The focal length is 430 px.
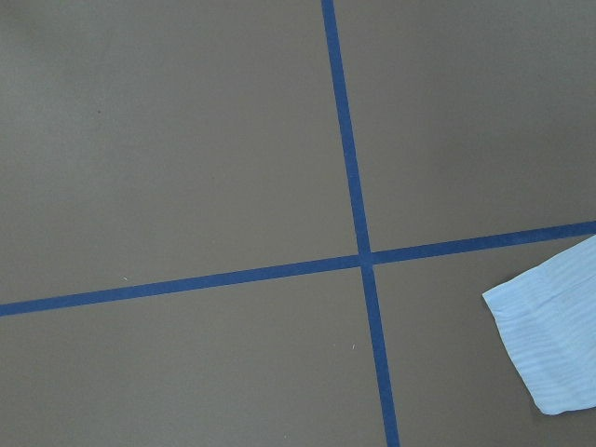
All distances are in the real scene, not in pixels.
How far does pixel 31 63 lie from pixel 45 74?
18 mm

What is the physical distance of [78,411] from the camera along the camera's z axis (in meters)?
0.36

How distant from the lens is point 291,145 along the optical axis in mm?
358

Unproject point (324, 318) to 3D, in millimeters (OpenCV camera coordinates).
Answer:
(21, 74, 349)

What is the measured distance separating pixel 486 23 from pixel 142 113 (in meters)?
0.29

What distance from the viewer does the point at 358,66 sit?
35.6cm

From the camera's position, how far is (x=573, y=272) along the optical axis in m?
0.33

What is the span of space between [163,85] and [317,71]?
5.20 inches

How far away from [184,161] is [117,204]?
69mm

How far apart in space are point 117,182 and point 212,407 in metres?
0.20

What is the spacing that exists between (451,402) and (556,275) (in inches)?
5.02

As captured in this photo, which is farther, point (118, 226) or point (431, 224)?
point (118, 226)

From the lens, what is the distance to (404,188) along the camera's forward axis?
1.142 feet

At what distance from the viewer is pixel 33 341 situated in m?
0.37

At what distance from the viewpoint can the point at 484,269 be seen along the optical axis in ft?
1.11

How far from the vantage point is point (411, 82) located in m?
0.35

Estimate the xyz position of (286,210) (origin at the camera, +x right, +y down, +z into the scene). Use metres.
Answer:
(-0.010, -0.012, 0.356)

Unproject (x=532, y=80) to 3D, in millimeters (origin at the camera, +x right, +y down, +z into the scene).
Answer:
(185, -116, 343)

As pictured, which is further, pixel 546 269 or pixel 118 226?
pixel 118 226

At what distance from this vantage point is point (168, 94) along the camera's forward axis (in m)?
0.37

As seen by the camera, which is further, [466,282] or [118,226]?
[118,226]
